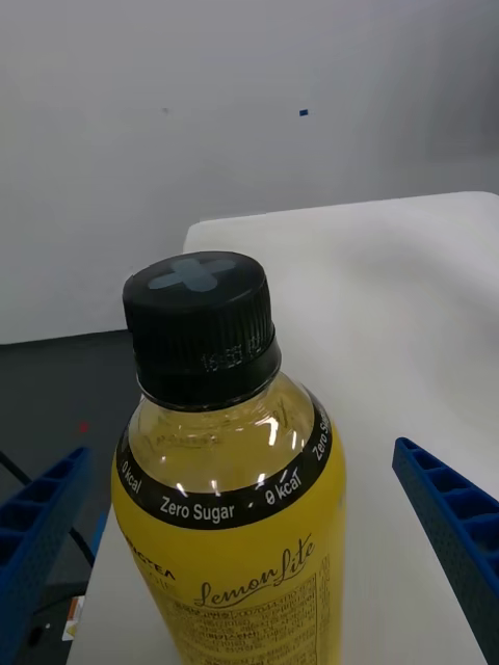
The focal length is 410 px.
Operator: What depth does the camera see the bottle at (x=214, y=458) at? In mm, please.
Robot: 85
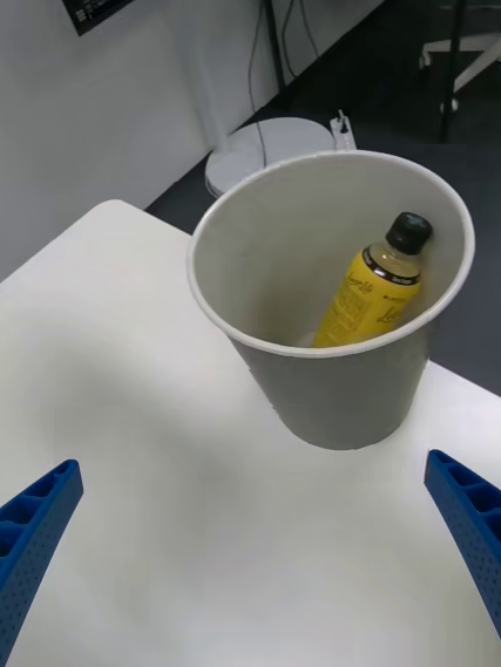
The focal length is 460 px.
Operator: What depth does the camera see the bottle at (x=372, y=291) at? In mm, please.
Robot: 381
